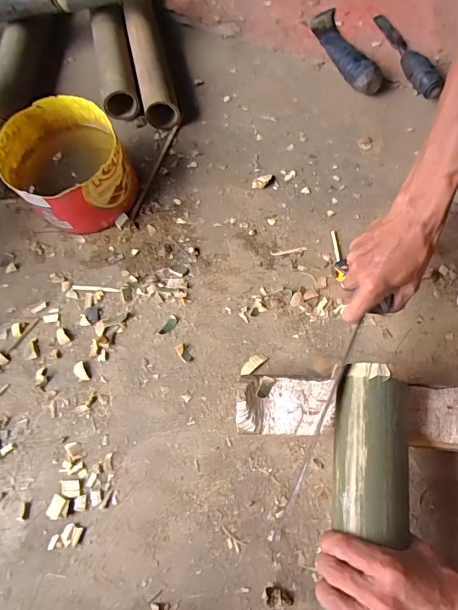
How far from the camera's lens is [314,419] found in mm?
425

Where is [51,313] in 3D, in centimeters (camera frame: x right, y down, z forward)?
(-22.7, 1.2, 56.9)

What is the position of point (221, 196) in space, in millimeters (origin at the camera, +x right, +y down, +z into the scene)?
(-7, -158, 603)

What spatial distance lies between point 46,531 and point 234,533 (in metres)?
0.20

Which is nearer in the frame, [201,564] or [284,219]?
[201,564]

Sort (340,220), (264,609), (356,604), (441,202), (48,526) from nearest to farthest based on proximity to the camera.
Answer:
1. (356,604)
2. (441,202)
3. (264,609)
4. (48,526)
5. (340,220)

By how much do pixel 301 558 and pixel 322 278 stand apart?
0.33m

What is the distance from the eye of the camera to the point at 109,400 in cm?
51.7

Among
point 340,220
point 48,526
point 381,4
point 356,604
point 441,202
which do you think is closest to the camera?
point 356,604

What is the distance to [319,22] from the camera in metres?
0.68

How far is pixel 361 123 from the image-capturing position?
60.3 cm

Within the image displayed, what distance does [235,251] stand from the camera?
0.57 m

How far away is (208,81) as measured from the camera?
677 mm

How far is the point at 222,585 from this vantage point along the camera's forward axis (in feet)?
1.41

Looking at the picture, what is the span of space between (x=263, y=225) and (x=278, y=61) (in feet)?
0.99

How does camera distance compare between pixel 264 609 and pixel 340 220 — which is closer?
pixel 264 609

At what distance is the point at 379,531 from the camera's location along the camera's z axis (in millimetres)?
330

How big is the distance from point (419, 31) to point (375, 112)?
0.16 meters

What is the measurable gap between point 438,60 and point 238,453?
650 millimetres

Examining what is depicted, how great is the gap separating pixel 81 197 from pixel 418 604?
54.4 cm

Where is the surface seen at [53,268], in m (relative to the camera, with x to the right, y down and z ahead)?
(-0.236, -0.049, 0.598)

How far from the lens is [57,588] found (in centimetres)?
44.9

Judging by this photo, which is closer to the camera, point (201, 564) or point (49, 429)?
point (201, 564)
